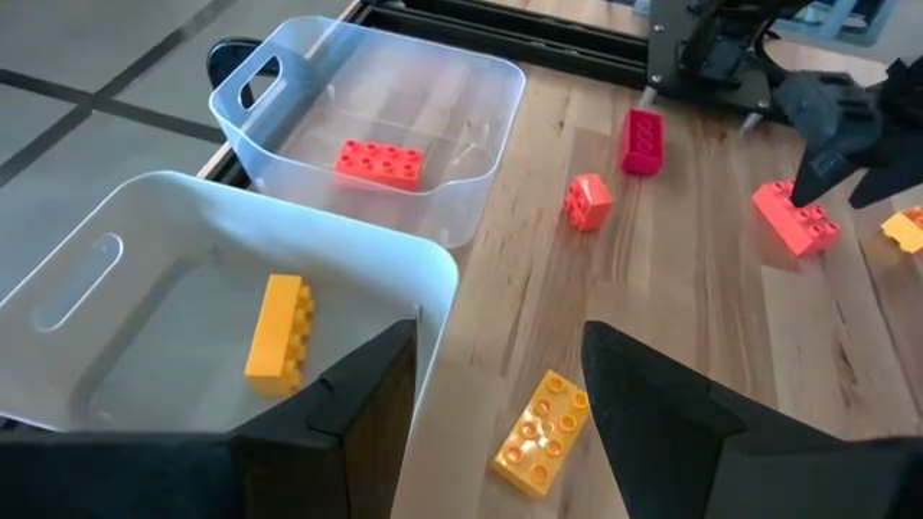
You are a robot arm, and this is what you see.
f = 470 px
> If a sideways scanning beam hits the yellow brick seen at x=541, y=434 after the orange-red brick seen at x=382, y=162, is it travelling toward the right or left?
Right.
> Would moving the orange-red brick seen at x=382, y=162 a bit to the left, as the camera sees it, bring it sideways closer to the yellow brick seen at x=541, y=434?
No.
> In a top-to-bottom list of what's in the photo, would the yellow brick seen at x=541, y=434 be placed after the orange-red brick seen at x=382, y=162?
Yes.
